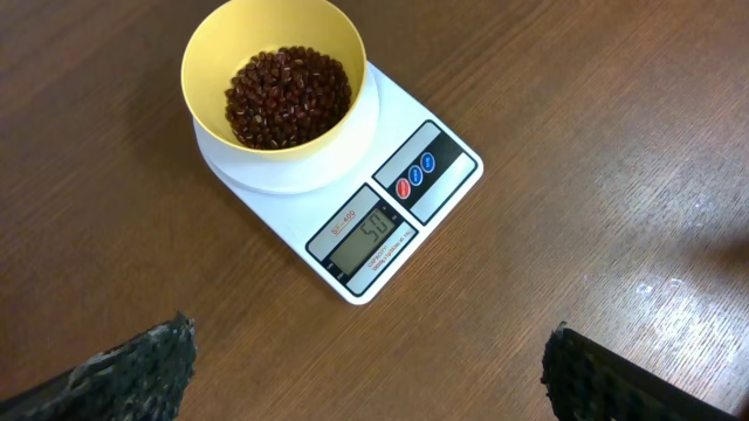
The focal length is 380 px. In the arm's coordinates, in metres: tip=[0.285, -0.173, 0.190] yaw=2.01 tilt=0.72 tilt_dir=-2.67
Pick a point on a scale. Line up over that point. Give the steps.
Scale: at (439, 186)
Going straight down, the gripper lands at: (379, 324)
Gap right in the image ≈ 0.046 m
Gap up in the image ≈ 0.104 m
Image right, in the arm's axes = (cos(yaw), sin(yaw)) = (cos(2.01), sin(2.01)) = (-0.425, 0.905)
Image up, in the arm's axes = (-sin(yaw), cos(yaw)) = (-0.905, -0.425)
Move = gap right × image right + gap up × image up = 0.046 × (-0.425, 0.905) + 0.104 × (-0.905, -0.425) = (-0.114, -0.003) m
Goal = tip + move = (0.285, -0.173) + (-0.114, -0.003) = (0.171, -0.176) m
Distance to move = √((-0.114)² + (-0.003)²) = 0.114 m
Lined up already (within 0.02 m)? 0.114 ≥ 0.02, so no
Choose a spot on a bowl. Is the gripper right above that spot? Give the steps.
Bowl: at (211, 47)
Going straight down, the gripper lands at: (379, 324)
Gap right in the image ≈ -0.117 m
Gap up in the image ≈ 0.184 m
Image right, in the arm's axes = (cos(yaw), sin(yaw)) = (cos(2.01), sin(2.01)) = (-0.425, 0.905)
Image up, in the arm's axes = (-sin(yaw), cos(yaw)) = (-0.905, -0.425)
Move = gap right × image right + gap up × image up = -0.117 × (-0.425, 0.905) + 0.184 × (-0.905, -0.425) = (-0.117, -0.184) m
Goal = tip + move = (0.285, -0.173) + (-0.117, -0.184) = (0.168, -0.357) m
Distance to move = √((-0.117)² + (-0.184)²) = 0.218 m
Lined up (within 0.02 m)? 0.218 ≥ 0.02, so no
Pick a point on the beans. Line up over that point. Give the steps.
Beans: at (287, 96)
Going straight down, the gripper lands at: (379, 324)
Gap right in the image ≈ -0.068 m
Gap up in the image ≈ 0.159 m
Image right, in the arm's axes = (cos(yaw), sin(yaw)) = (cos(2.01), sin(2.01)) = (-0.425, 0.905)
Image up, in the arm's axes = (-sin(yaw), cos(yaw)) = (-0.905, -0.425)
Move = gap right × image right + gap up × image up = -0.068 × (-0.425, 0.905) + 0.159 × (-0.905, -0.425) = (-0.115, -0.129) m
Goal = tip + move = (0.285, -0.173) + (-0.115, -0.129) = (0.170, -0.302) m
Distance to move = √((-0.115)² + (-0.129)²) = 0.173 m
Lined up already (within 0.02 m)? 0.173 ≥ 0.02, so no
